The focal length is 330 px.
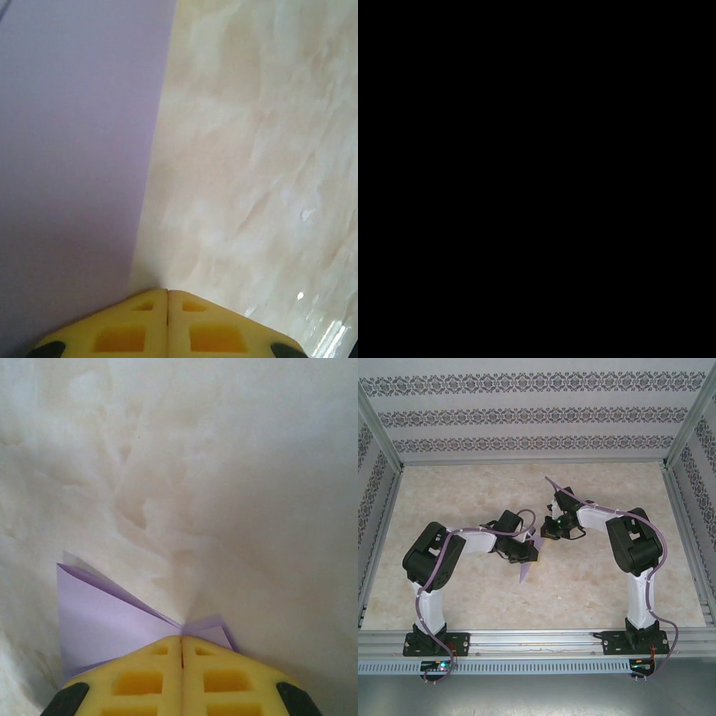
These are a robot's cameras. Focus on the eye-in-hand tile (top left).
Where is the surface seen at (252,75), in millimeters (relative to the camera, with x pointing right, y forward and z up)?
(22, 101, 31)

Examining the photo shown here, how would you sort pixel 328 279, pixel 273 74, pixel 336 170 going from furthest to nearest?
1. pixel 328 279
2. pixel 336 170
3. pixel 273 74

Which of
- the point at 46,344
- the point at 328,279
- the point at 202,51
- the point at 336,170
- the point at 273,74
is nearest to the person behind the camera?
the point at 46,344

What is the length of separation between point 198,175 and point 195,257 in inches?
1.03

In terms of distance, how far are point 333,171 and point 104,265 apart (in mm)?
135

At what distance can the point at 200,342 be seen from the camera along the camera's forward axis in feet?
0.237

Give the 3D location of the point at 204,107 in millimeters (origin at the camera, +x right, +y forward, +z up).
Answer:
(7, 89, 19)

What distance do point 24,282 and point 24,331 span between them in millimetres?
11

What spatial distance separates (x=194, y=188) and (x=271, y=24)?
2.18 inches

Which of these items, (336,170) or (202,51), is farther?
(336,170)

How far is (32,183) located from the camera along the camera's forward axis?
0.060 meters

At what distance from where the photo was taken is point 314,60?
5.02 inches

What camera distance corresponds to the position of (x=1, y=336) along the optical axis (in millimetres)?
62

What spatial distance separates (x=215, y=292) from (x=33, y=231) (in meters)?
0.073

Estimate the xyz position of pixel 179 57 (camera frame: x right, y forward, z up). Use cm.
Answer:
(0.0, 7.9, 2.8)

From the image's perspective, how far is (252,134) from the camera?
0.357ft

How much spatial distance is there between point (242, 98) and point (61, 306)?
0.074m

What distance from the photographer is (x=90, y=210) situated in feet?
0.230

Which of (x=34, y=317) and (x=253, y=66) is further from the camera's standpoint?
(x=253, y=66)

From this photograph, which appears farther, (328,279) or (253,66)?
(328,279)

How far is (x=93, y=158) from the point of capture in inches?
2.67

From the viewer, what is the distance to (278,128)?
0.120m

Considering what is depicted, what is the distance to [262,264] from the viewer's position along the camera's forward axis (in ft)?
0.446
